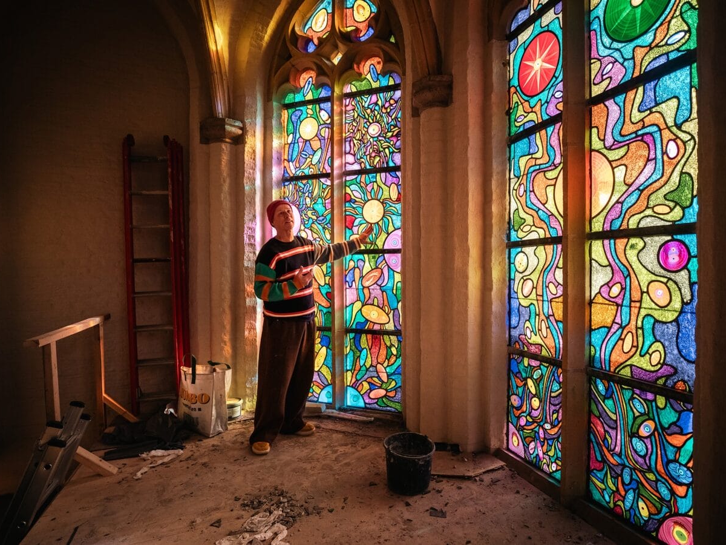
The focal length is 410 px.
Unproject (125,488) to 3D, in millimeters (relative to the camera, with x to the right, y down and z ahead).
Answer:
(-1552, 1414, 2682)

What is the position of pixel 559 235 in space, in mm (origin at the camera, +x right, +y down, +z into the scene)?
(1219, -227, 2544)

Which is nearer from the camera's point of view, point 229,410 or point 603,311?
point 603,311

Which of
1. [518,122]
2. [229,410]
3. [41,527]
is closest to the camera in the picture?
[41,527]

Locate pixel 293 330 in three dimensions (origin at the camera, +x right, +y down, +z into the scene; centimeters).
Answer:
(-56, 46, 328)

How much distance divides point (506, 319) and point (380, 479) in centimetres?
144

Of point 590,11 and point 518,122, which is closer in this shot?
point 590,11

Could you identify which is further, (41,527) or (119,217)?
(119,217)

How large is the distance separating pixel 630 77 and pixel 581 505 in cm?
232

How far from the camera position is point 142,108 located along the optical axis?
421 centimetres

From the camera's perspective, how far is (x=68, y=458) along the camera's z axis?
257 centimetres

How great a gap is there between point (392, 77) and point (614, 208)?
2.45 metres

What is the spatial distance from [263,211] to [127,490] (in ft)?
8.60

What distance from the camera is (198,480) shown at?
277cm

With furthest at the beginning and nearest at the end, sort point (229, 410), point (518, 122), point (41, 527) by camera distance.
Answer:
point (229, 410) → point (518, 122) → point (41, 527)

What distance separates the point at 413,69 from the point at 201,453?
3486 mm

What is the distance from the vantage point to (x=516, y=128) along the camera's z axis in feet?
9.71

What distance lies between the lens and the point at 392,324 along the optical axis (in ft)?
12.5

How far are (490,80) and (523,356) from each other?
202 centimetres

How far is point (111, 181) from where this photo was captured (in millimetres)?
4137

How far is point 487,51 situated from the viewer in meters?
3.06

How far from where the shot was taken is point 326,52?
4096 mm

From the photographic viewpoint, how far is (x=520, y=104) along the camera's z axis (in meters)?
2.91
